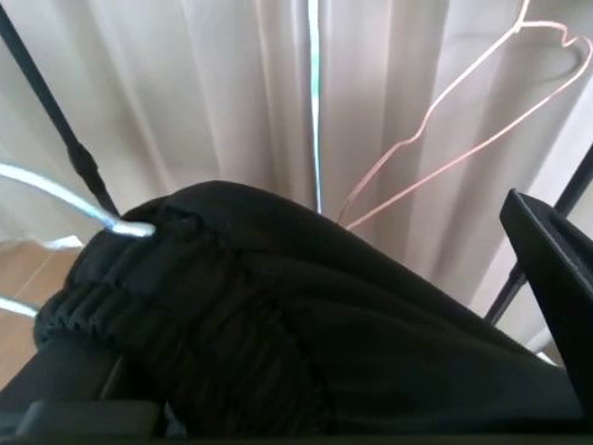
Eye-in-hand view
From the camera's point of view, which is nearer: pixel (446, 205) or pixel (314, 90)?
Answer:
pixel (314, 90)
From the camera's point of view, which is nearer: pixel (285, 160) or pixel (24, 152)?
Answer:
pixel (285, 160)
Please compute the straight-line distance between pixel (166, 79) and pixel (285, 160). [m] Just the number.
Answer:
0.271
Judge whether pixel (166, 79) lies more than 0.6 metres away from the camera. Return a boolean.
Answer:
True
